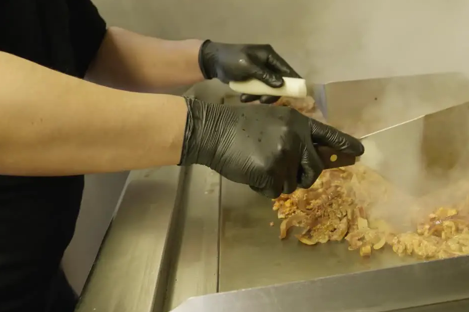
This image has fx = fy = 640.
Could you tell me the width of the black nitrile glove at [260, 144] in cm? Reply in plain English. 9.0 cm, roughly.
